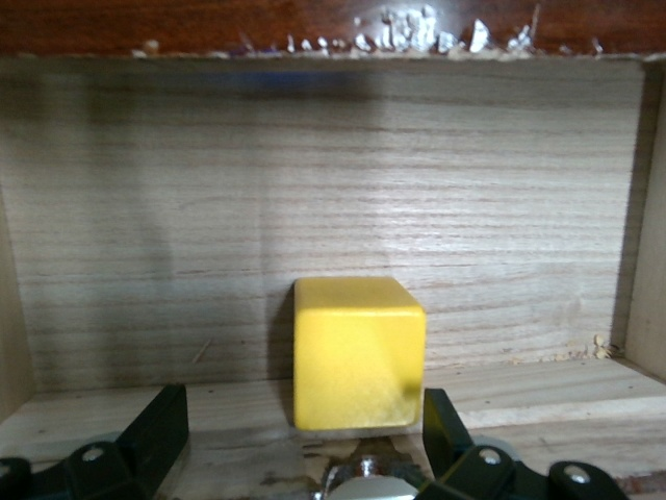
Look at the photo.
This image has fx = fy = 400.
Any drawer in view? Write 1 for yes and 0 for no. Answer: 1
Compared with the yellow block, is the surface at x=307, y=52 farther from the camera? Write 1 for yes and 0 for no. Answer: 0
